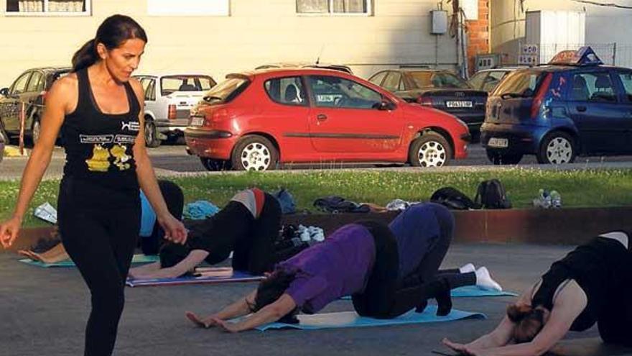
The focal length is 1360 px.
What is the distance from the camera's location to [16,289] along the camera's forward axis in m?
10.0

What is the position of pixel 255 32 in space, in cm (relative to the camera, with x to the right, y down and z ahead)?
(-144, -346, 3234)

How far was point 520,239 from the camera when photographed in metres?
13.6

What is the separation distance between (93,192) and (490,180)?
8.44 m

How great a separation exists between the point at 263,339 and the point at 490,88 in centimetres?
2093

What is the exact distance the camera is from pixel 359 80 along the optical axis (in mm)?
19641

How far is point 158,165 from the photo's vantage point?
73.4 feet

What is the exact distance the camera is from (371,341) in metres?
8.03

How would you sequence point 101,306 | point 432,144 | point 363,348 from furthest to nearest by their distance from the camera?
point 432,144 → point 363,348 → point 101,306

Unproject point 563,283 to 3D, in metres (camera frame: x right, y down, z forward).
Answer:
(1.29, 0.55, 7.09)

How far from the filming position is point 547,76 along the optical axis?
20.4 m

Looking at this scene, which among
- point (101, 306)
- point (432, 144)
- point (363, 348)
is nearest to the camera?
point (101, 306)

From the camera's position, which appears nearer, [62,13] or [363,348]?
[363,348]

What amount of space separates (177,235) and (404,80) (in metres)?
21.2

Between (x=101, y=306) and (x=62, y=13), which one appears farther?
(x=62, y=13)

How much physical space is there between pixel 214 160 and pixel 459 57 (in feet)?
50.9

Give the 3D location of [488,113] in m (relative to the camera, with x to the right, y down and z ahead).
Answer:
(2.69, -1.01, 21.36)

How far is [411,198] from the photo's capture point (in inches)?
567

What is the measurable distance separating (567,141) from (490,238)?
757 cm

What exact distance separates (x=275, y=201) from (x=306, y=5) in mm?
23457

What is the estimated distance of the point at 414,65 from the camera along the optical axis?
33406 millimetres

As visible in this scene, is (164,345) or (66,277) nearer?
(164,345)

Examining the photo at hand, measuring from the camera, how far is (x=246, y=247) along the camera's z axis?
33.0ft
